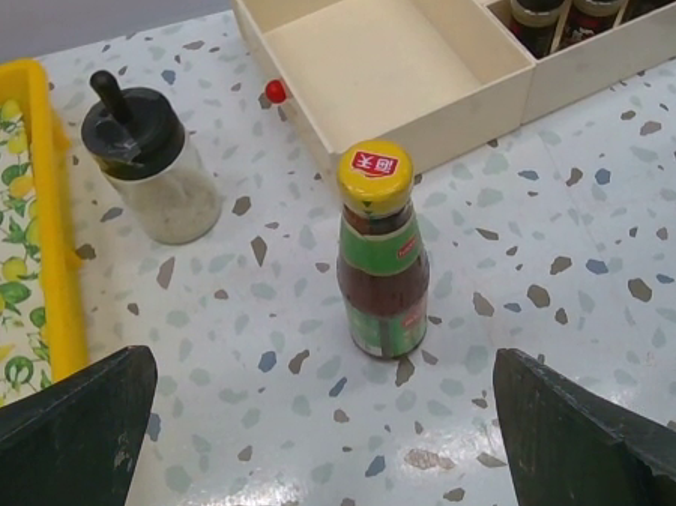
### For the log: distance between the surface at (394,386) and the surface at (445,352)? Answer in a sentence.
From the surface at (394,386) to the surface at (445,352) it is 4.3 centimeters.

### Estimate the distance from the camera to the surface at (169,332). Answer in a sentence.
The photo places the surface at (169,332) at a depth of 43.3 centimeters.

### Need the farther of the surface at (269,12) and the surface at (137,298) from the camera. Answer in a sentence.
Of the two, the surface at (269,12) and the surface at (137,298), the farther is the surface at (269,12).

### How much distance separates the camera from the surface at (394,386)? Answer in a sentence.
The surface at (394,386) sits 39.4 centimeters from the camera.

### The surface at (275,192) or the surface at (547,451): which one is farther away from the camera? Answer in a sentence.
Of the surface at (275,192) and the surface at (547,451), the more distant from the viewpoint is the surface at (275,192).

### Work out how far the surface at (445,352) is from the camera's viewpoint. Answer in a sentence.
The distance between the camera and the surface at (445,352) comes out to 40.2 centimeters.

